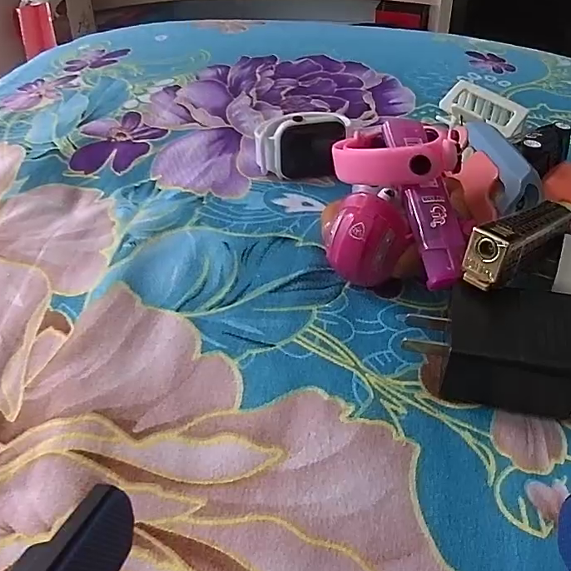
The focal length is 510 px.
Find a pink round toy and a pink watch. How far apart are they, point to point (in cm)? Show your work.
Pink round toy: pixel (366, 239), depth ≈ 19.1 cm
Pink watch: pixel (362, 160), depth ≈ 20.1 cm
Offset across the image ≈ 3.6 cm
Depth offset = 20.1 - 19.1 = 1.0 cm
Straight-line distance = √(offset across the image² + depth offset²) = √(3.6² + 1.0²) = 3.7 cm
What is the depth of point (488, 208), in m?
0.233
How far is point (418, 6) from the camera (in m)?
1.279
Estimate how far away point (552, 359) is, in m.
0.162
